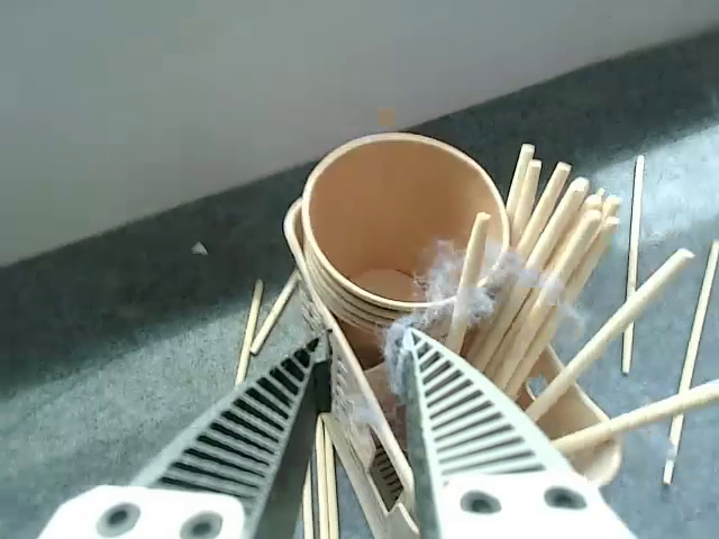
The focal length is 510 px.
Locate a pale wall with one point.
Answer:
(225,90)

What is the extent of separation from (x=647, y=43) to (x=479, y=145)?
207 millimetres

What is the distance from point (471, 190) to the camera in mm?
197

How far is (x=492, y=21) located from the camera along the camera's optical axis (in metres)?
0.390

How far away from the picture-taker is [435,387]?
0.106 meters

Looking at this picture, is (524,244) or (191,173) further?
(191,173)

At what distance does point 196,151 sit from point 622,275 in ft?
1.086

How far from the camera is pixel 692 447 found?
0.319m

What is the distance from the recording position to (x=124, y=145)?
348 millimetres

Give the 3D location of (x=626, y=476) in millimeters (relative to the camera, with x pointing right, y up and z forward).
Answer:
(163, -127, 311)

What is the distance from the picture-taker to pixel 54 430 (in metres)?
0.329

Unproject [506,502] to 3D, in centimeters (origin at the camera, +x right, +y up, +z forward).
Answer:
(2.1, -3.4, 7.4)

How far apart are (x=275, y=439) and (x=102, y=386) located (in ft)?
0.974

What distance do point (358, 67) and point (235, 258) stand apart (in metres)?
0.170

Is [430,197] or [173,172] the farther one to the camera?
[173,172]

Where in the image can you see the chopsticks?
(545, 275)

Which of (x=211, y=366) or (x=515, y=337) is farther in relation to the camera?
(x=211, y=366)

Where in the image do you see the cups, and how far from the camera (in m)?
(388, 225), 0.227 m

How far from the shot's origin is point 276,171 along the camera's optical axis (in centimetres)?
42.8

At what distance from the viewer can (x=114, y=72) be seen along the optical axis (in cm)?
30.3
